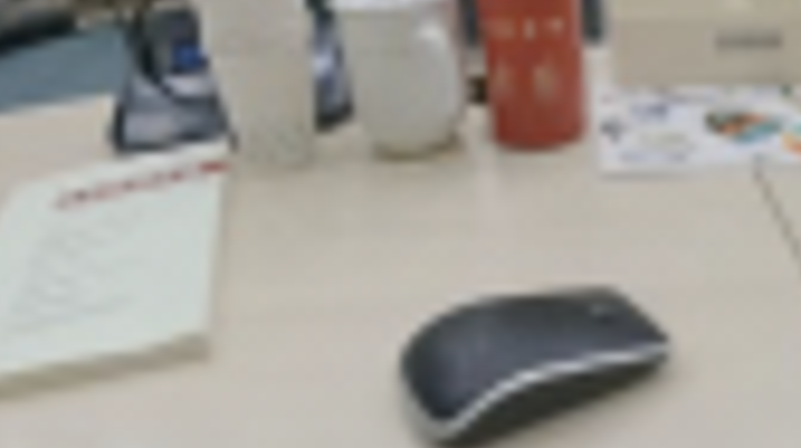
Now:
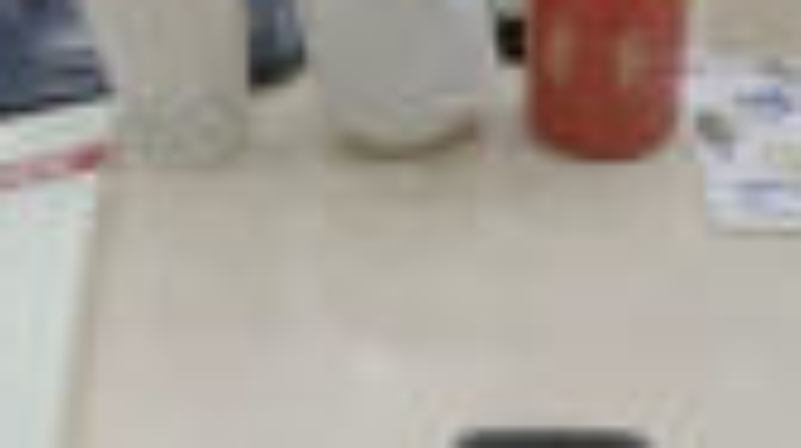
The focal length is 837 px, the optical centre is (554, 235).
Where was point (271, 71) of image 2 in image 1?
[329, 116]
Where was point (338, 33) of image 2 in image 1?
[371, 79]
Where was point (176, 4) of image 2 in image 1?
[273, 64]
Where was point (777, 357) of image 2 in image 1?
[628, 229]
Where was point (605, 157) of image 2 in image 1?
[538, 146]
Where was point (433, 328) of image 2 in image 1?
[429, 229]
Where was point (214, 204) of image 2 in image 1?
[297, 188]
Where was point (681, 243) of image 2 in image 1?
[580, 184]
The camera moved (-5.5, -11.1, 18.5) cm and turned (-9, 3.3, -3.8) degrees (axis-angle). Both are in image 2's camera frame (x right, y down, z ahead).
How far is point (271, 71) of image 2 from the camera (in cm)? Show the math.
Match in image 1: (329, 116)
Lens distortion: too large to triangulate
Depth ~ 38.6 cm
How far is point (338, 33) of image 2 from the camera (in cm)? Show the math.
Match in image 1: (371, 79)
Lens distortion: too large to triangulate
Depth ~ 29.8 cm
